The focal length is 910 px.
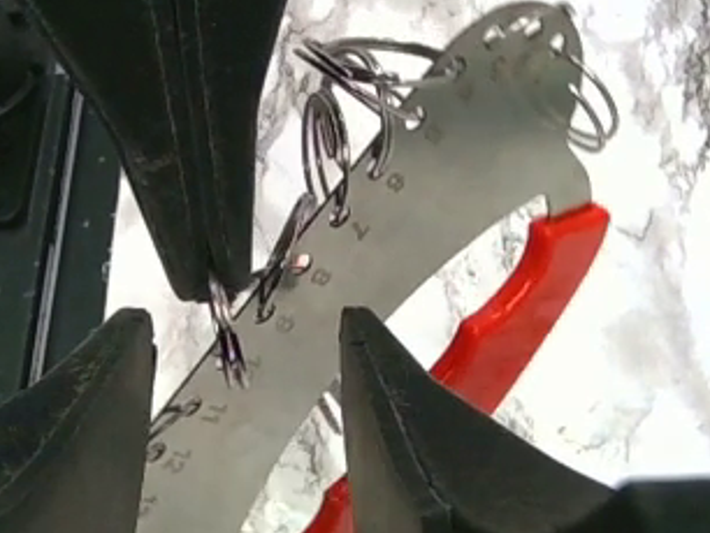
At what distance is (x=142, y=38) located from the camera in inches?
3.85

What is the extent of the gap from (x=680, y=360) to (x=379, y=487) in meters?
0.316

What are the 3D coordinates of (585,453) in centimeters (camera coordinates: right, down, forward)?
(8.9, 7.3, 36.9)

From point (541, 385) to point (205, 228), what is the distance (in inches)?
11.06

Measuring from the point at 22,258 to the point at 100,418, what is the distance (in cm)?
38.1

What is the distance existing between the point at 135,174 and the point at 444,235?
0.069 m

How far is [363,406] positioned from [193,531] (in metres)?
0.069

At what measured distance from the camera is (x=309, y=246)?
0.153 metres

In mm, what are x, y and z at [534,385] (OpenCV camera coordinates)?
(73, 49, 386)

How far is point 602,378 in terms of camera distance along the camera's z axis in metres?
0.383

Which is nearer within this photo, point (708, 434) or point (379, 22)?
point (708, 434)

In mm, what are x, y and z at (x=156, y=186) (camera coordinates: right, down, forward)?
(-26, -10, 117)

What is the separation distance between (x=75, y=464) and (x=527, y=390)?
31.1cm

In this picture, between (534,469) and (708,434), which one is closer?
(534,469)

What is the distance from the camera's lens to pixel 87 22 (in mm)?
94

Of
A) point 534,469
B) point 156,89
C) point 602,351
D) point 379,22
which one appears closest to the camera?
point 534,469

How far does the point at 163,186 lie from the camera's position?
4.62 inches

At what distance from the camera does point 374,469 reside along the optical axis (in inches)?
3.81

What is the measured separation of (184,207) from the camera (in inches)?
4.79

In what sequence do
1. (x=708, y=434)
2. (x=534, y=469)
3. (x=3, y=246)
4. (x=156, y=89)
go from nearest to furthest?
1. (x=534, y=469)
2. (x=156, y=89)
3. (x=708, y=434)
4. (x=3, y=246)

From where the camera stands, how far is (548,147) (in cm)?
17.4

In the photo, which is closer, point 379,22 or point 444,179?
point 444,179

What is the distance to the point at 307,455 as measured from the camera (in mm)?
385
